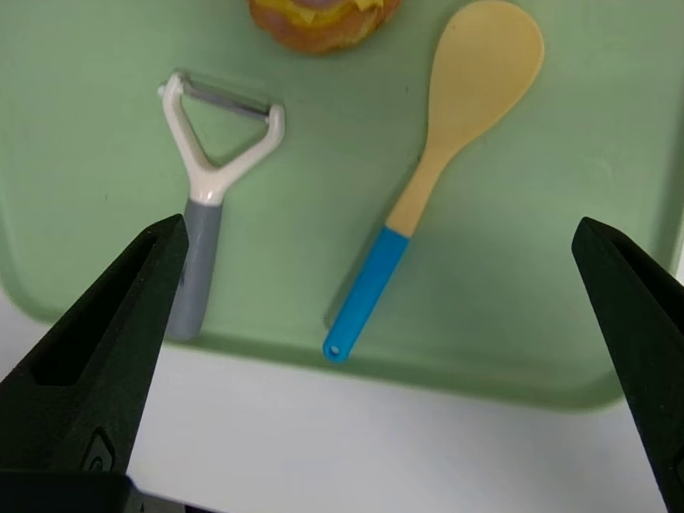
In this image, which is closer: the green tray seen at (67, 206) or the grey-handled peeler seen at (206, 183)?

the grey-handled peeler

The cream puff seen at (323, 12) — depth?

about 18.6 cm

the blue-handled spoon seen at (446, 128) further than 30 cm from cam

no

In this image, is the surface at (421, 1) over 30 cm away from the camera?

no

